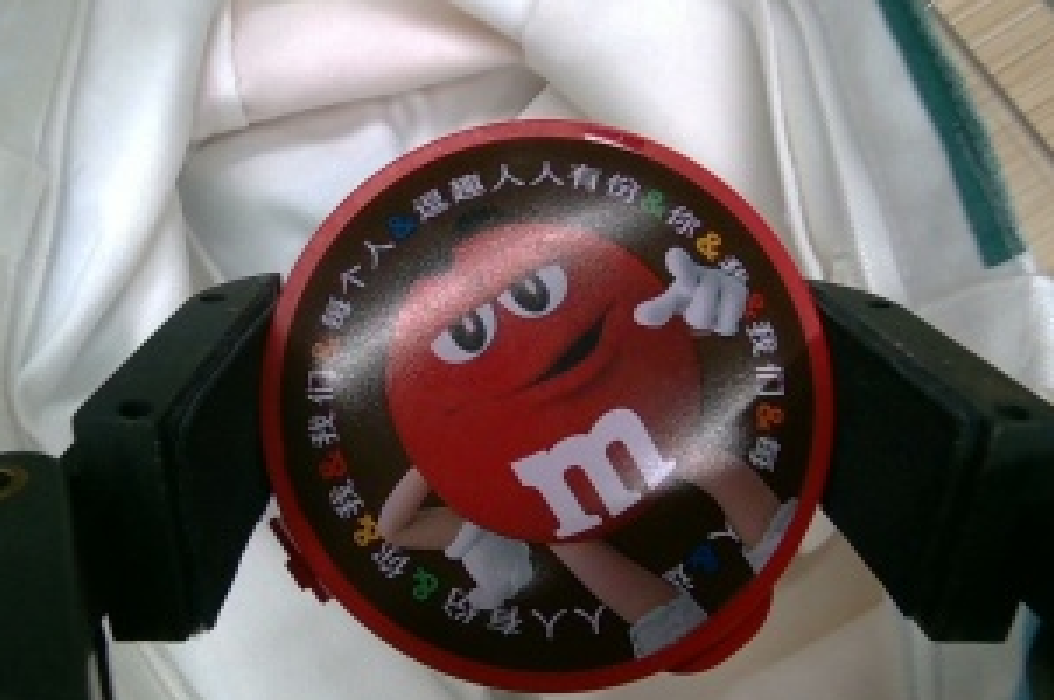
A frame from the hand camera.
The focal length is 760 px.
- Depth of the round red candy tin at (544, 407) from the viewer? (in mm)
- 79 millimeters
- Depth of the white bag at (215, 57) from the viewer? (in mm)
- 225 millimeters
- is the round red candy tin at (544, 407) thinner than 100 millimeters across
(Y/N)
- Y
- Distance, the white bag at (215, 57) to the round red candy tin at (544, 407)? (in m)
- 0.191 meters
